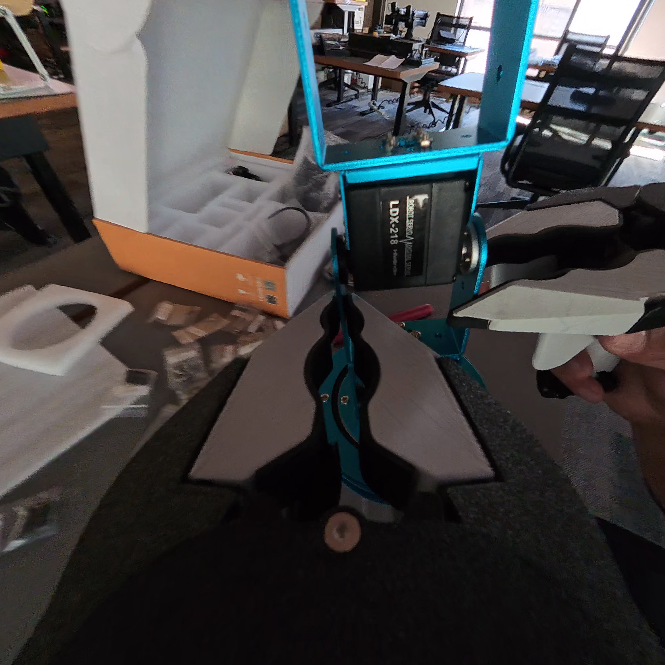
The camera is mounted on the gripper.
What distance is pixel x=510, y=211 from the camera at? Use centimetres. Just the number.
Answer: 234
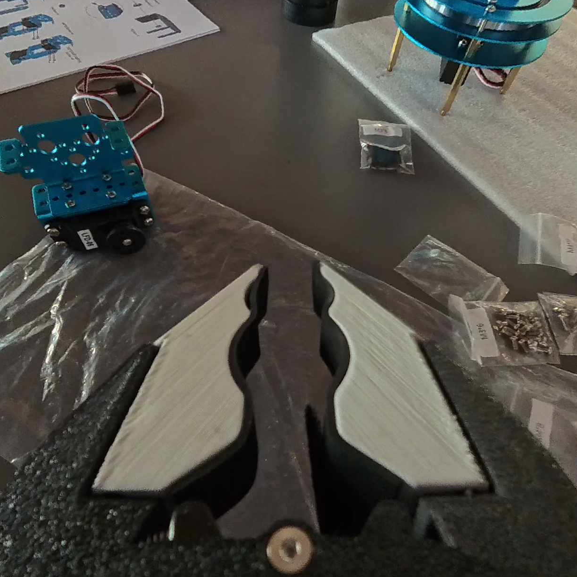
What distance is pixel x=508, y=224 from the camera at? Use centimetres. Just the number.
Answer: 26
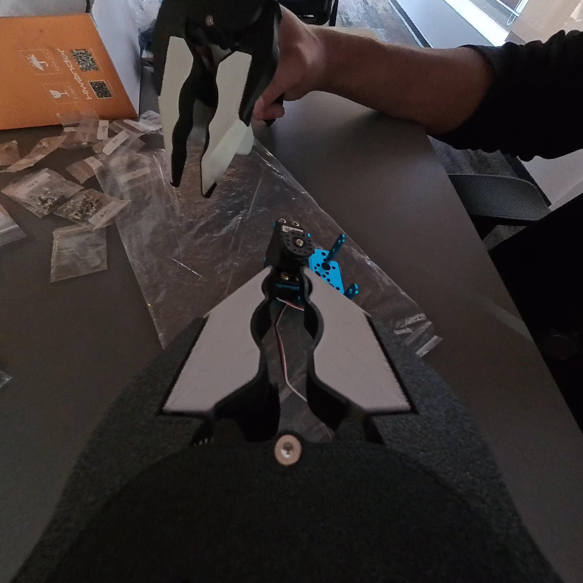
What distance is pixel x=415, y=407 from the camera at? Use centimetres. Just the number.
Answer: 6
